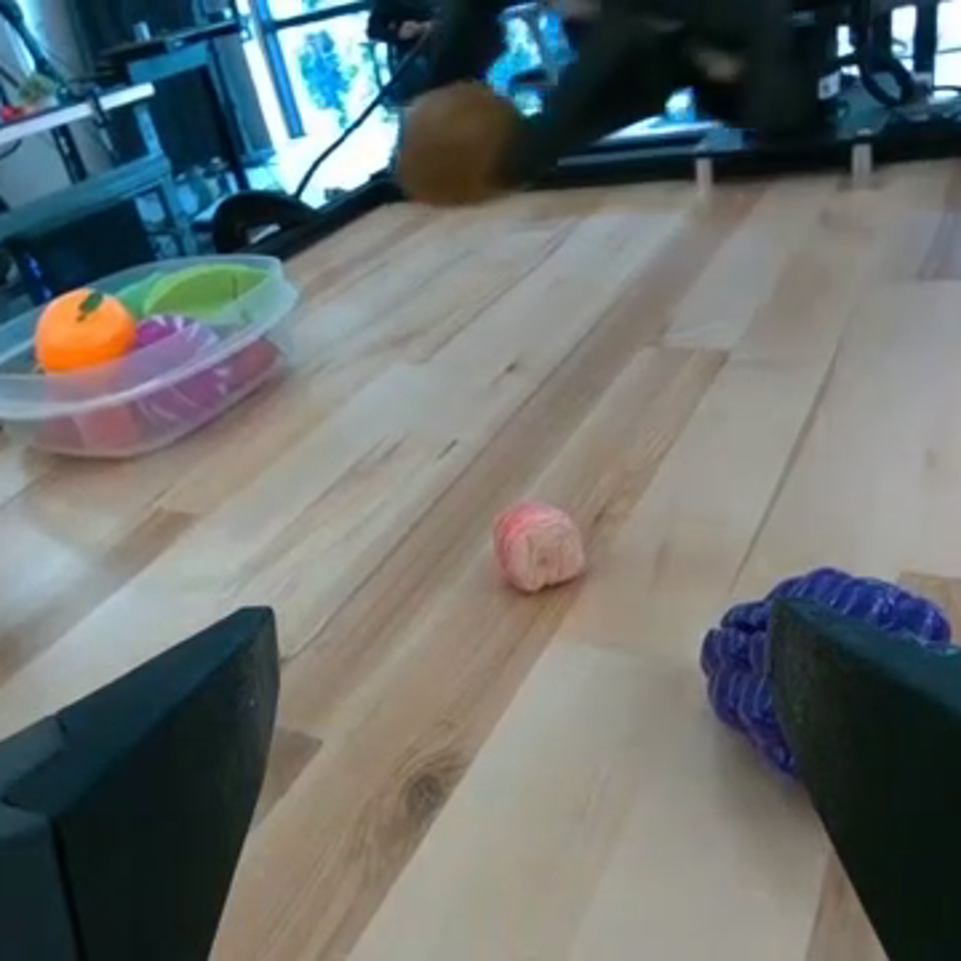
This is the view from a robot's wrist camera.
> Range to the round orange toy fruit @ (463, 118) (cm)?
~33.4 cm
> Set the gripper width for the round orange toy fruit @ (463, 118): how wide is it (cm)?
~4.0 cm
